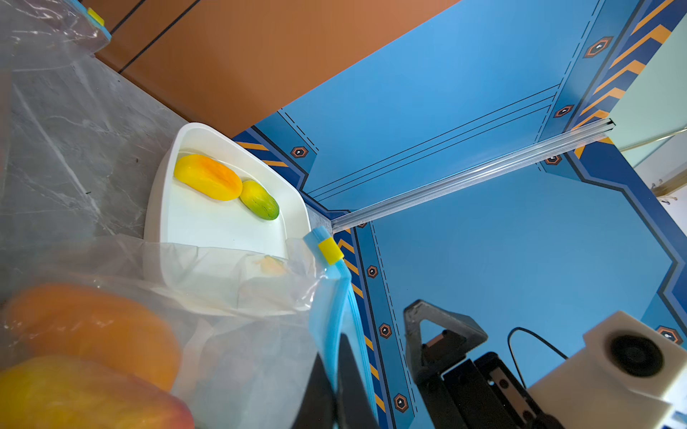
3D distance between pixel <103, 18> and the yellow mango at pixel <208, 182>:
24 centimeters
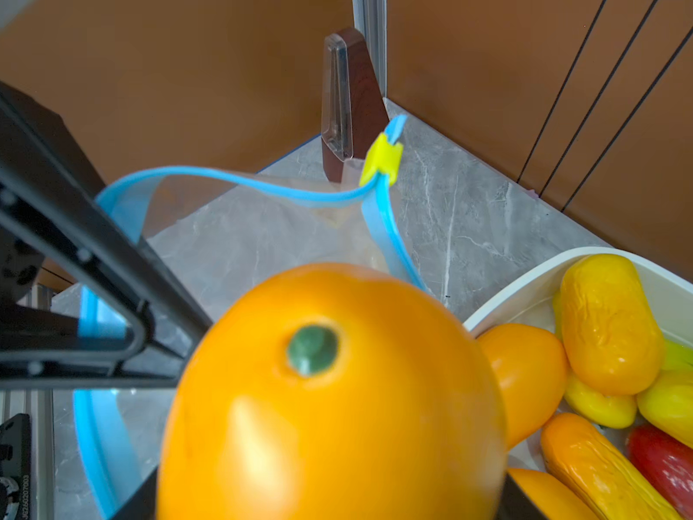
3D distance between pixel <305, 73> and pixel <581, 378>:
56 centimeters
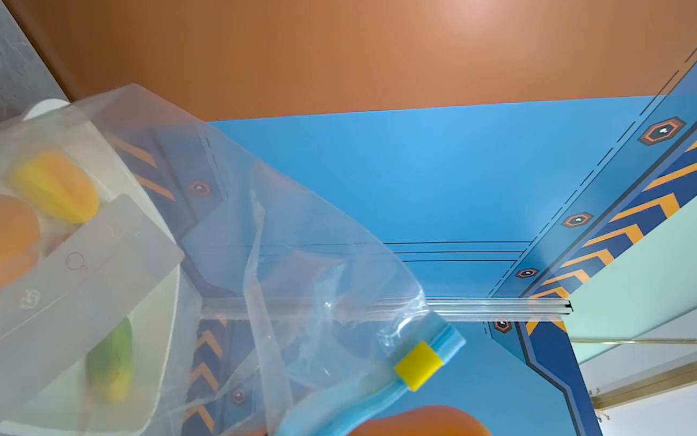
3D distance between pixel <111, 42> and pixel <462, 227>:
64 centimeters
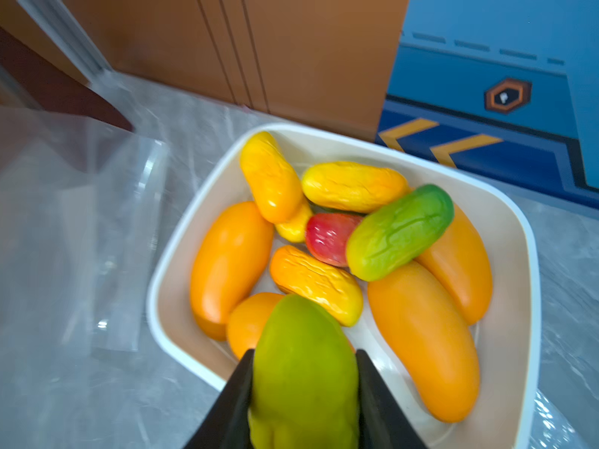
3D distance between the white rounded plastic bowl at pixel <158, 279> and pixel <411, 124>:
38 centimeters
